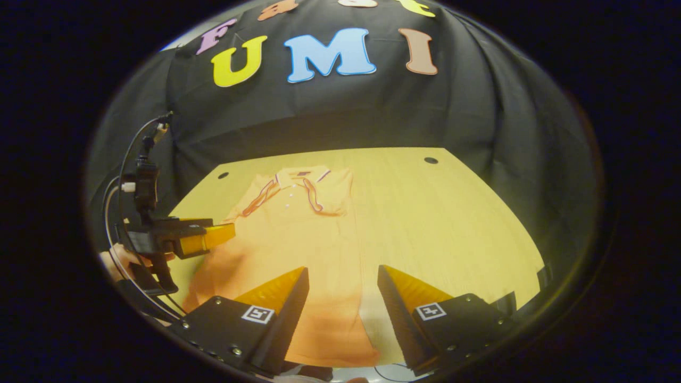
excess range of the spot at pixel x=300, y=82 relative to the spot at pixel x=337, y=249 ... 23.1 centimetres
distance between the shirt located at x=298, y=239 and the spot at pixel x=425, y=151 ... 61.0 centimetres
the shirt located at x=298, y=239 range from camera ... 30.9 centimetres
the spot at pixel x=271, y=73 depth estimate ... 48.1 centimetres
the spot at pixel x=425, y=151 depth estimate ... 62.1 centimetres
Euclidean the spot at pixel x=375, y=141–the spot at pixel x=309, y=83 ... 39.1 centimetres
